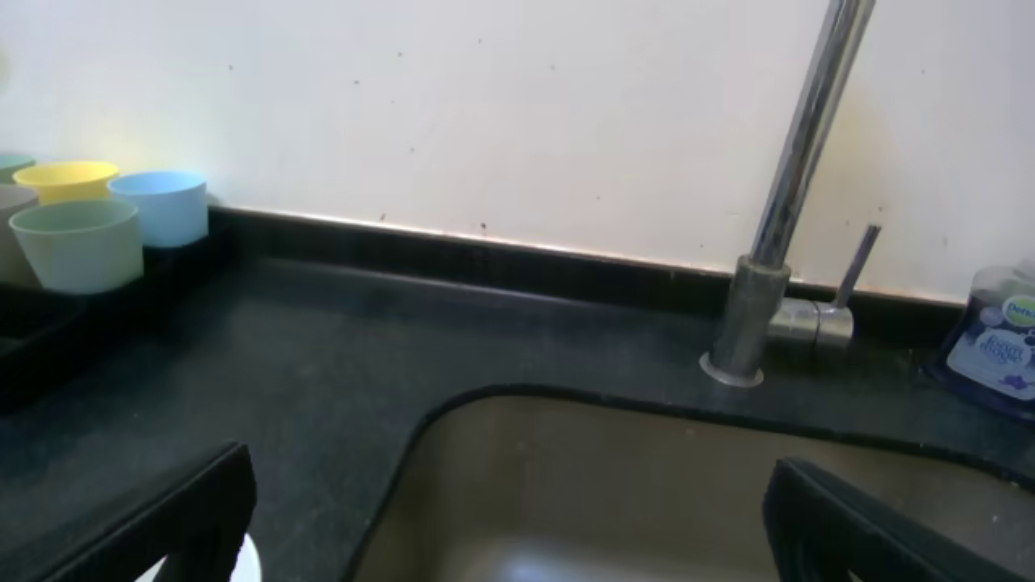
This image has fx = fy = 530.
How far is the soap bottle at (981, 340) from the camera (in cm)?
41.8
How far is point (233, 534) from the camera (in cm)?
9.1
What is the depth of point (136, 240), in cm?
40.4
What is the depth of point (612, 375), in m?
0.408
